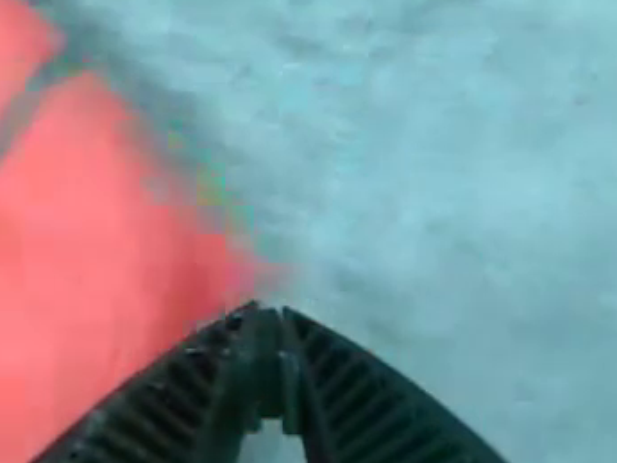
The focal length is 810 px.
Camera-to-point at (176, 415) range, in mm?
I'd say 108 millimeters.
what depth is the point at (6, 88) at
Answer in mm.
I'd say 134 millimeters.
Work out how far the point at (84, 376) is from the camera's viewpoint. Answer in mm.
I'd say 151 millimeters.
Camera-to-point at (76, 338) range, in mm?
Roughly 149 millimeters.
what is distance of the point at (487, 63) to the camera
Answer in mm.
Approximately 138 millimeters.
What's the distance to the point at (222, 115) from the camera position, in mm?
It's 138 millimeters away.
